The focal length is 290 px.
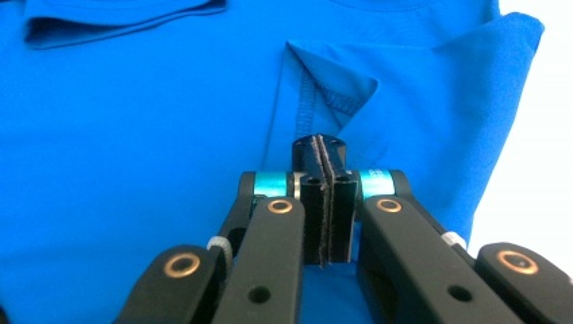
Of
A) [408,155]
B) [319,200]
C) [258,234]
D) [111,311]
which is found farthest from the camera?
[408,155]

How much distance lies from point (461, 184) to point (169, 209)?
0.120m

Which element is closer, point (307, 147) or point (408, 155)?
point (307, 147)

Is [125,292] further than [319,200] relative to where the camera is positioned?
Yes

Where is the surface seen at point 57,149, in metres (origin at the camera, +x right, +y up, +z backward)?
(-0.107, 0.006, -0.136)

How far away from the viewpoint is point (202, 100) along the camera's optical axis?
0.483 feet

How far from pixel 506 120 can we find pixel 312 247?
0.107 meters

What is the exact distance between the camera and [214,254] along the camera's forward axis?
61mm

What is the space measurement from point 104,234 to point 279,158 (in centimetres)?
7.7

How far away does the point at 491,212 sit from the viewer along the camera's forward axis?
119 millimetres

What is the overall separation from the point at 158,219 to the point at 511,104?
161 millimetres

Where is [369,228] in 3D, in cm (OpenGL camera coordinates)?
(2.0, -1.6, -7.0)

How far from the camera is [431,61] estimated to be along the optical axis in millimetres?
153

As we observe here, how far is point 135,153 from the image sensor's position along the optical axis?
13.4 cm

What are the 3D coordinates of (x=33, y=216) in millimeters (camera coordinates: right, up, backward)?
(-105, -23, -122)

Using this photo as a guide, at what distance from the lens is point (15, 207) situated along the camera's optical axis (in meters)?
0.124

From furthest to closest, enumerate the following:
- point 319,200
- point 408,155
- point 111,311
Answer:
point 408,155 → point 111,311 → point 319,200

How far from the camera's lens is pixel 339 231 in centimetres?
8.8

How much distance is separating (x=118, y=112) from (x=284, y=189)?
0.106m

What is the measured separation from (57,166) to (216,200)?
0.251 ft

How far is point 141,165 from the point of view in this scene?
131mm

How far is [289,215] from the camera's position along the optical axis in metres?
0.070
